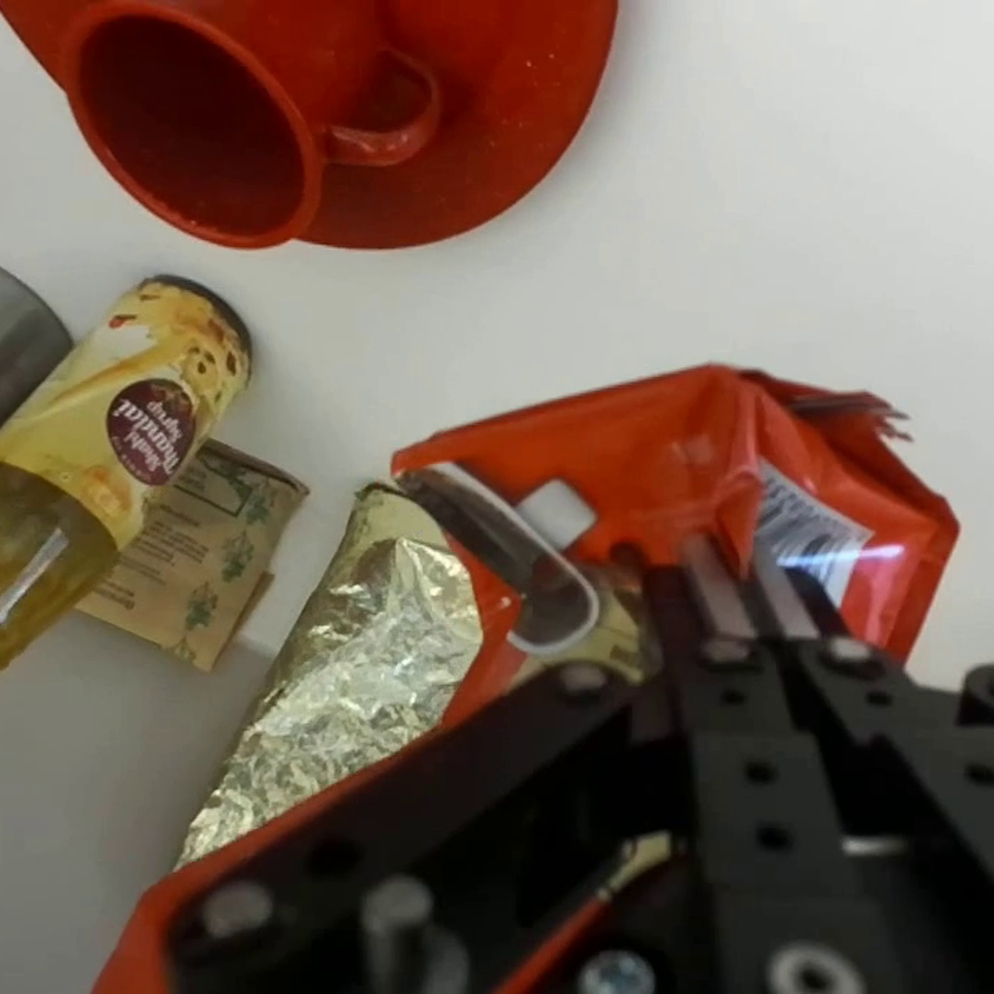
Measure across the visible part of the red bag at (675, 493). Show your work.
Physical span ≈ 3.3 cm
Edge pixels: (655, 563), (714, 366)
Span in pixels = √((714 − 655)² + (563 − 366)²) = 206 px
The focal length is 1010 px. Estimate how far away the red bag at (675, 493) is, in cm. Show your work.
Depth = focal length × physical span / span in pixels = 1010 × 3.3 / 206 = 16.2 cm
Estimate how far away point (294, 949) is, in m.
0.08
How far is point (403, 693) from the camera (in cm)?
56.2
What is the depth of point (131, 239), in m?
0.52
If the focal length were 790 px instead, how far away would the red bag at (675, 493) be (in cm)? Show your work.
Depth = focal length × physical span / span in pixels = 790 × 3.3 / 206 = 12.7 cm
